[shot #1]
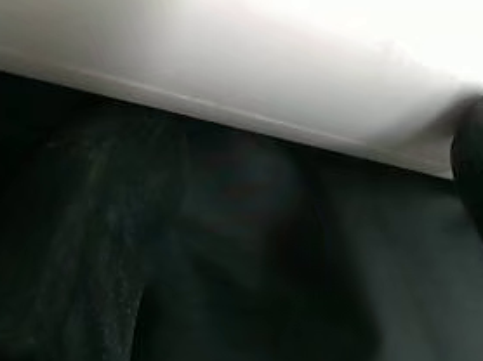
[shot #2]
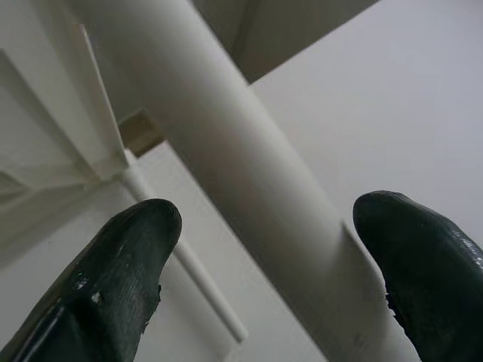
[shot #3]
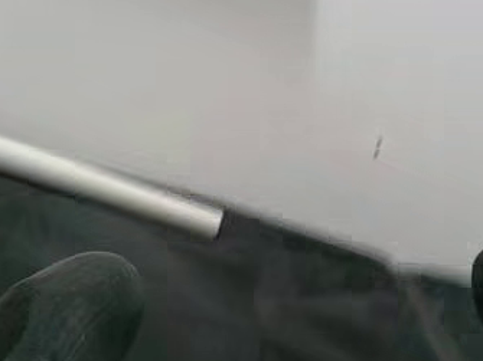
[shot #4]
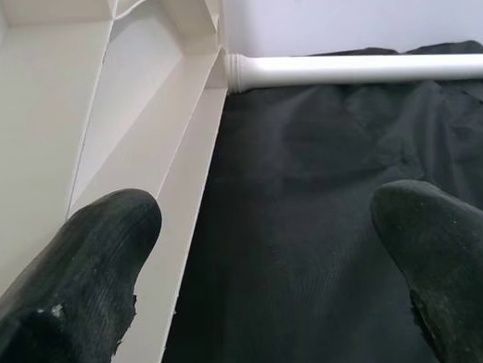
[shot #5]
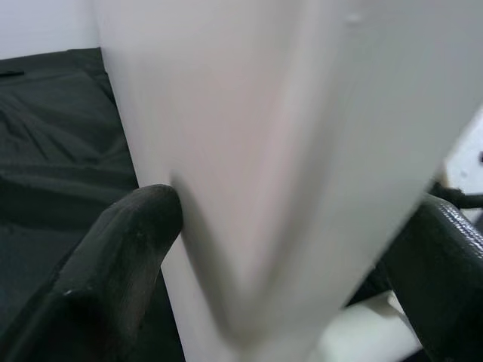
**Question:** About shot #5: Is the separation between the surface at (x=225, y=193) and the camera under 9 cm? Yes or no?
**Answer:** Yes.

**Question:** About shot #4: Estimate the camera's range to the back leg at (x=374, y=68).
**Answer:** That's 41.6 cm.

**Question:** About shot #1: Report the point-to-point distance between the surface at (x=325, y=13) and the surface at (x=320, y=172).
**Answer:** Straight line: 3.9 cm.

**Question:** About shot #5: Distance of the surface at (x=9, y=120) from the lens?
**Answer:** Estimated at 35.9 cm.

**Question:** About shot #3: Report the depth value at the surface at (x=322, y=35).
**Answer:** It's roughly 58.5 cm from the lens.

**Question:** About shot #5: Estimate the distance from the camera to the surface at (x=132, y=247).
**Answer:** Looks like 6.6 cm.

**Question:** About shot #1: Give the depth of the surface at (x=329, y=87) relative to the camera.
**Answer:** Somewhere near 8.4 cm.

